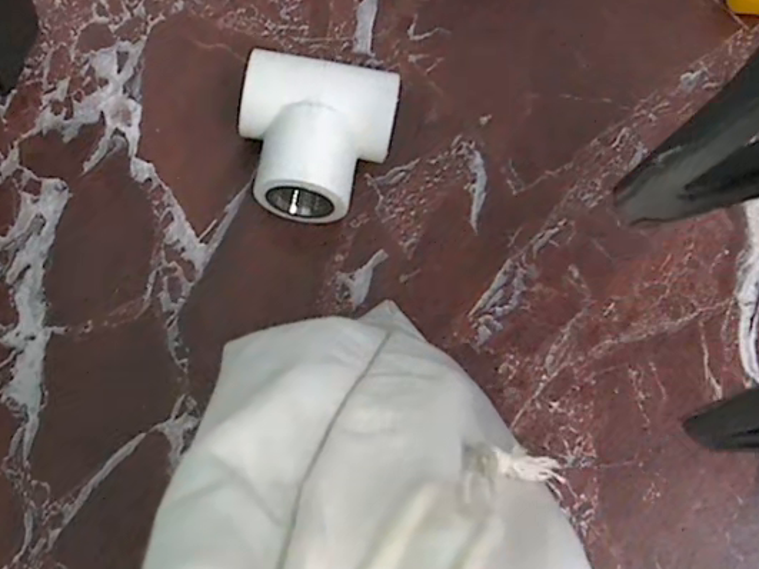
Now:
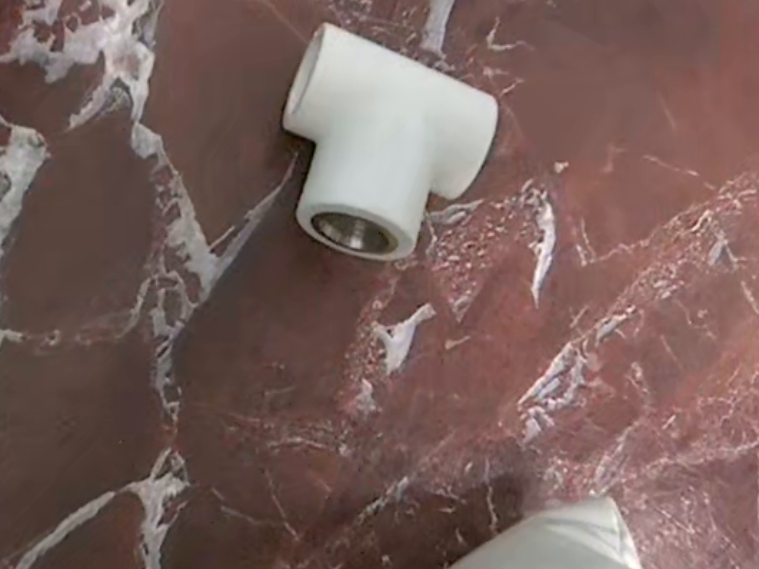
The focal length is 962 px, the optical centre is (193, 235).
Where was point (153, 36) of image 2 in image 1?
[139, 92]
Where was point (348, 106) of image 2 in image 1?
[277, 107]
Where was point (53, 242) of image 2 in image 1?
[81, 257]
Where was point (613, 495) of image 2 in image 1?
[564, 377]
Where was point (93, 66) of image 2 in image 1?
[97, 123]
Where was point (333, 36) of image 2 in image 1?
[260, 57]
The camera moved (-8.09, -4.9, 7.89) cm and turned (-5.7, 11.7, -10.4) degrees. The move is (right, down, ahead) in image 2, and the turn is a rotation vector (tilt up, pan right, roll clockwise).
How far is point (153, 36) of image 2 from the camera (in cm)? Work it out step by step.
Match in image 1: (139, 92)
Lens distortion: small, but non-square pixels can throw off triangulation
Estimated depth ≈ 33.0 cm
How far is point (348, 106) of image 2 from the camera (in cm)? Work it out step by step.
Match in image 1: (277, 107)
Lens distortion: small, but non-square pixels can throw off triangulation
Estimated depth ≈ 30.0 cm
